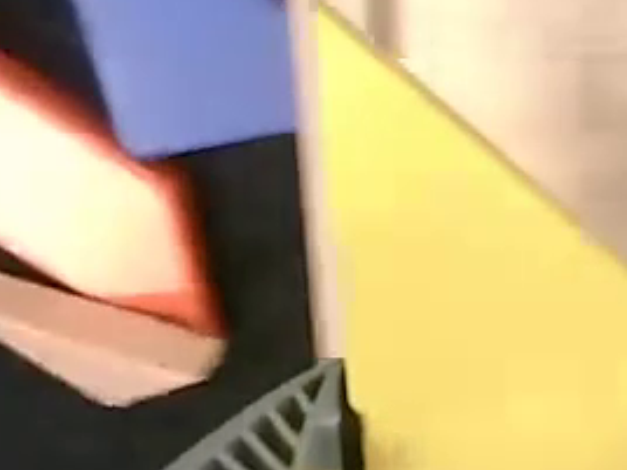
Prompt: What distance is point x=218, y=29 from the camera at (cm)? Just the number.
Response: 15.2

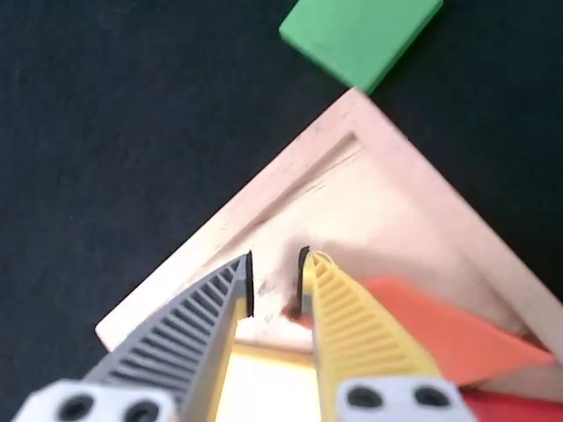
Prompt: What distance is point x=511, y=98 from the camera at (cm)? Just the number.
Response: 11.6

